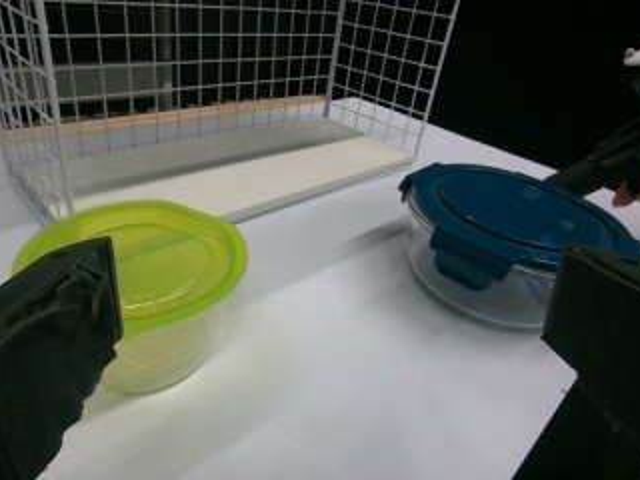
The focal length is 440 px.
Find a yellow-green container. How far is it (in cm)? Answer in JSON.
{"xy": [139, 271], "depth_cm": 20.3}
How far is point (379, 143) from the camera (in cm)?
54.8
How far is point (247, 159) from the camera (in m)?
0.449
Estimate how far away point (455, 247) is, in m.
0.262
